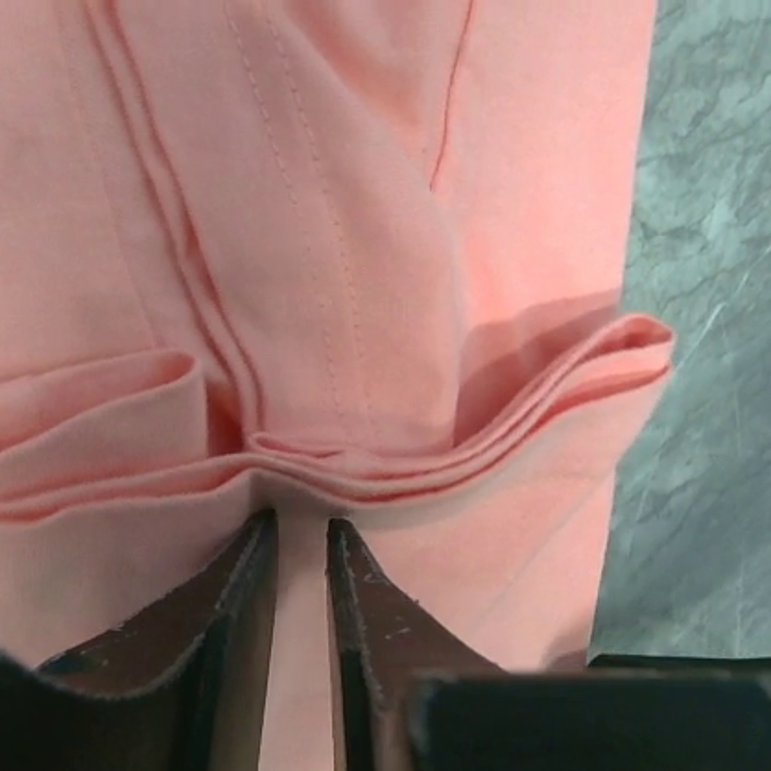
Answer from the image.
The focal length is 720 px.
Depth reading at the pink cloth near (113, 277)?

~12.4 centimeters

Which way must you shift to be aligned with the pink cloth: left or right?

left

